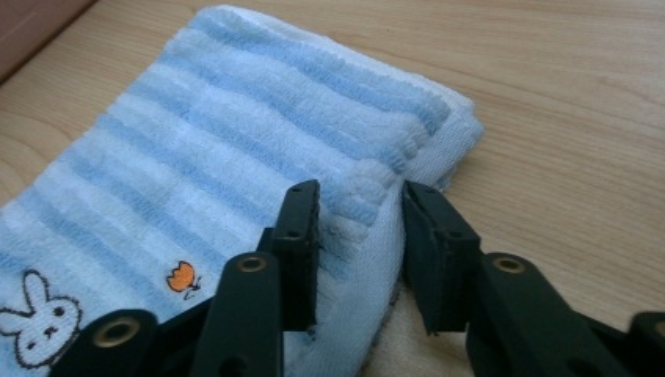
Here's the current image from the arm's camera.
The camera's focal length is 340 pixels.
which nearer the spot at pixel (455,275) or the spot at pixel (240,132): The spot at pixel (455,275)
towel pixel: (237,132)
